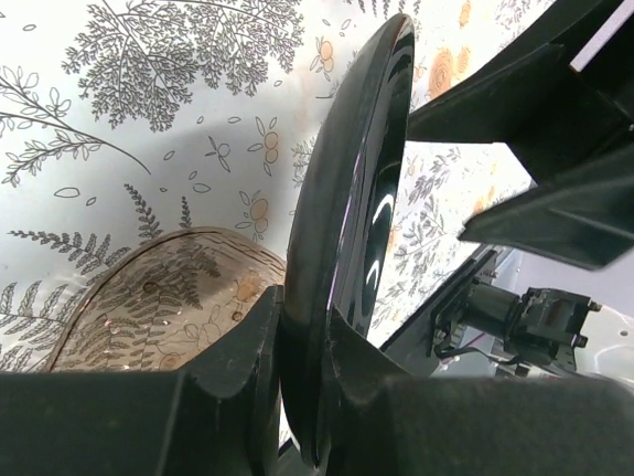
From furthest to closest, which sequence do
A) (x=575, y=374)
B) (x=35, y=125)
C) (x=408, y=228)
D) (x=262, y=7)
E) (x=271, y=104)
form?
(x=575, y=374) → (x=408, y=228) → (x=271, y=104) → (x=262, y=7) → (x=35, y=125)

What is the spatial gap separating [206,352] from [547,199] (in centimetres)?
14.5

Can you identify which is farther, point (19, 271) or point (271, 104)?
point (271, 104)

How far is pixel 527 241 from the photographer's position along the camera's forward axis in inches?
7.63

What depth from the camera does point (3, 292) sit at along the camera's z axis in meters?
0.145

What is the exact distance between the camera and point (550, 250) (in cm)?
20.0

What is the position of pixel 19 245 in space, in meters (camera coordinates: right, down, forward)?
(-0.103, 0.003, 0.144)

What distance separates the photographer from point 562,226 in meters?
0.191

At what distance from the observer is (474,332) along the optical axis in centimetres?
59.5

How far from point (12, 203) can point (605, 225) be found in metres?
0.234

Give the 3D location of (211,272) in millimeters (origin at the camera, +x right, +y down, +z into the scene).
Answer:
(-54, 17, 218)

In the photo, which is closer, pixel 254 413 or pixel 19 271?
pixel 254 413

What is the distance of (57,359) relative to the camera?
6.56 inches

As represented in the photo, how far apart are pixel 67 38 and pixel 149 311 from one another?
11.5cm

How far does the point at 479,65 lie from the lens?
409 millimetres

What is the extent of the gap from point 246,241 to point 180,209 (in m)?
0.048

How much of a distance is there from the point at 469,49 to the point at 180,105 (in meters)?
0.297

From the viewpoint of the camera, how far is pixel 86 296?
0.169 m

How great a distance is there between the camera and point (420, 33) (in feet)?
1.022

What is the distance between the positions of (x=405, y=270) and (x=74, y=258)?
1.008ft

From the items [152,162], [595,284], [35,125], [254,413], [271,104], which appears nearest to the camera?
[254,413]

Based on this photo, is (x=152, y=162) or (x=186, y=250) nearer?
(x=152, y=162)

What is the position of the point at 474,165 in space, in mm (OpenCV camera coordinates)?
(172, -79, 477)
